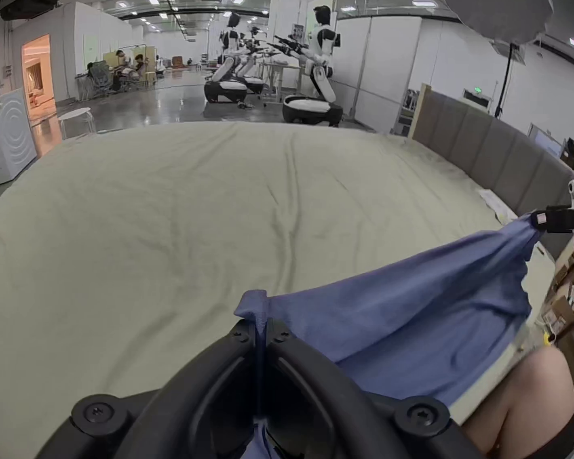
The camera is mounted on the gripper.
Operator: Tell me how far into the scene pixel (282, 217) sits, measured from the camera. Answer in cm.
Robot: 42.9 cm
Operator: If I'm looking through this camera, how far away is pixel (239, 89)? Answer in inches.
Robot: 128.8 in
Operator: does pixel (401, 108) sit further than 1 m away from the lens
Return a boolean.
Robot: true
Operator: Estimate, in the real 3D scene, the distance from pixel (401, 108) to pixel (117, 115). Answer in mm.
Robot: 4333 mm
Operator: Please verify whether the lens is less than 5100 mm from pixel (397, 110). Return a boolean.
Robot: true
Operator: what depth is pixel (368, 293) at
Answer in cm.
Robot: 17.4 cm
